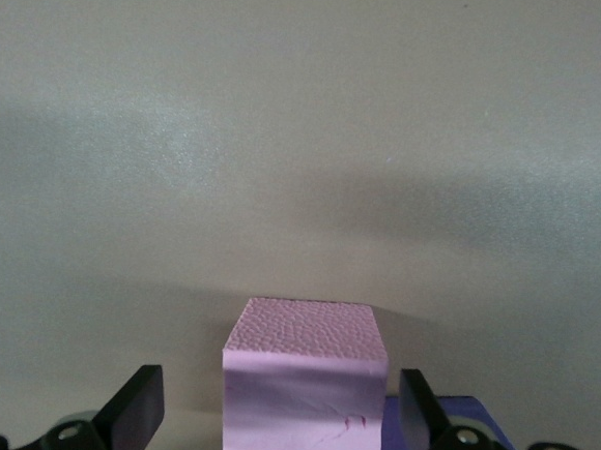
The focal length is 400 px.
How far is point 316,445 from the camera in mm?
144

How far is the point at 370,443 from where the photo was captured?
14.3cm

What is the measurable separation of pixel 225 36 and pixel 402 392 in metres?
0.170

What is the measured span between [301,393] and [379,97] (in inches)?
5.21

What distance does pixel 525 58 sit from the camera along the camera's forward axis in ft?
0.591

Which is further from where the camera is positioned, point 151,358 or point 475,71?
point 151,358

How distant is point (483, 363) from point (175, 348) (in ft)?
0.520

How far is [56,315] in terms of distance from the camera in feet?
0.687

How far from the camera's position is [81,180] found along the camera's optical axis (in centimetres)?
19.9

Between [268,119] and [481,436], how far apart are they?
0.495 ft

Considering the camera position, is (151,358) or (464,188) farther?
(151,358)

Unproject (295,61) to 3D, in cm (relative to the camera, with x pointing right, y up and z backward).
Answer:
(-0.2, 7.5, -18.7)

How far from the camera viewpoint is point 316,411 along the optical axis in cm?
14.2

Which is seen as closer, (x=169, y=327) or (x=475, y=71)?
(x=475, y=71)

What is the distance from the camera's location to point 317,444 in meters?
0.144

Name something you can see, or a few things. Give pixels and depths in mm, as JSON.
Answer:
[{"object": "pink cube", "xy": [302, 399], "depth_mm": 142}]

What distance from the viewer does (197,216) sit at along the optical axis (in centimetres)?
19.8

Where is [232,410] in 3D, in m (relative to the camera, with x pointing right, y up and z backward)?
(-0.025, -0.068, -0.144)
